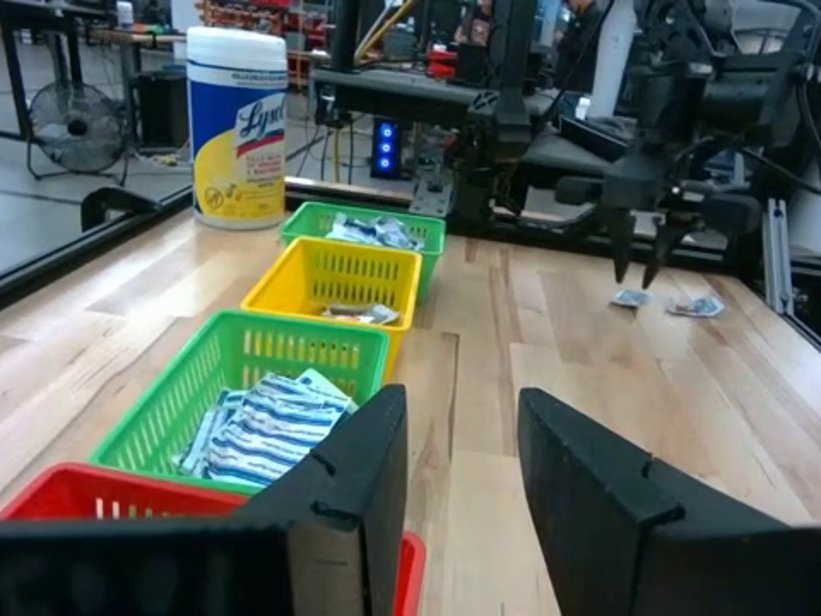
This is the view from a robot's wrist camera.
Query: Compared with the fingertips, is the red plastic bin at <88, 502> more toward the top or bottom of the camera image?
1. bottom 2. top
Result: 1.
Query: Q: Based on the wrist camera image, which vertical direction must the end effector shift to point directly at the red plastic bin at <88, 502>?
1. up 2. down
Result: 2.
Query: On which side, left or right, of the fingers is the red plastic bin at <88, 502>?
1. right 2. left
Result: 2.
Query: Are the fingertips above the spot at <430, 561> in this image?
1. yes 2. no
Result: 1.
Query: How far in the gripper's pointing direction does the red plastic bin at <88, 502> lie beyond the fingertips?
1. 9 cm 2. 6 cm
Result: 1.
